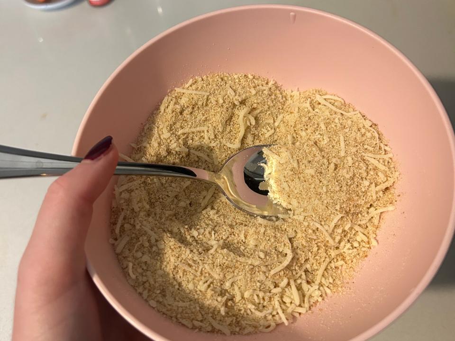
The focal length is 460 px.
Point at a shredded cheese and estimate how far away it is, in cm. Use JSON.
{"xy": [332, 106], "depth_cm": 22.3}
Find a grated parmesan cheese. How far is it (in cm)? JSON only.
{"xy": [191, 91], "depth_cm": 22.1}
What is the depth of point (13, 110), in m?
0.259
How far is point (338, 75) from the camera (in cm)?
22.5
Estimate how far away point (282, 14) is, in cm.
21.0
